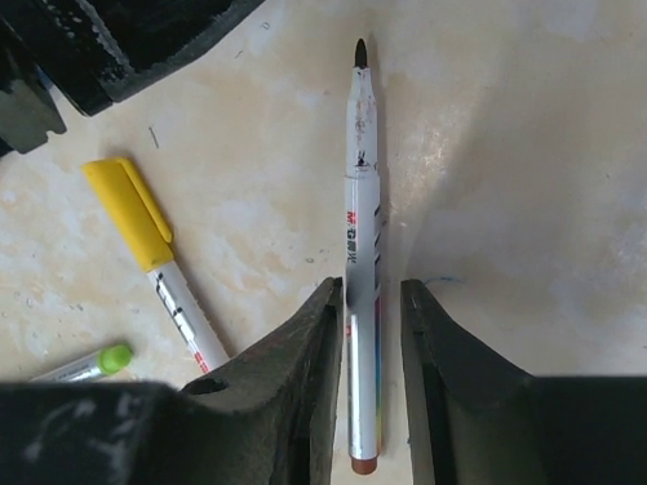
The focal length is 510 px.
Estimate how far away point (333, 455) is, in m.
0.180
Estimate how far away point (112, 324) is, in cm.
19.8
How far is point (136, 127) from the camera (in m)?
0.169
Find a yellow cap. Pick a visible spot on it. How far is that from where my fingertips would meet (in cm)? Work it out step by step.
Where the fingertips would meet: pixel (374, 285), depth ≈ 14.9 cm
Yellow cap: pixel (116, 181), depth ≈ 16.8 cm
Forward = object depth − fingertip depth = 16.8 − 14.9 = 1.9 cm
Right of the fingertips ≈ -8.6 cm
Down from the fingertips ≈ -3.2 cm
Distance = √(forward² + right² + down²) = √(1.9² + (-8.6)² + (-3.2)²) = 9.4 cm
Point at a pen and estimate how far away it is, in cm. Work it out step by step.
Position in the image: (363, 302)
Edges: (362, 40), (362, 474)
Size in pixels = 474 − 40 = 434 px
Physical size ≈ 13.5 cm
Depth = focal length × physical size ÷ size in pixels = 510 × 13.5 ÷ 434 = 15.9 cm
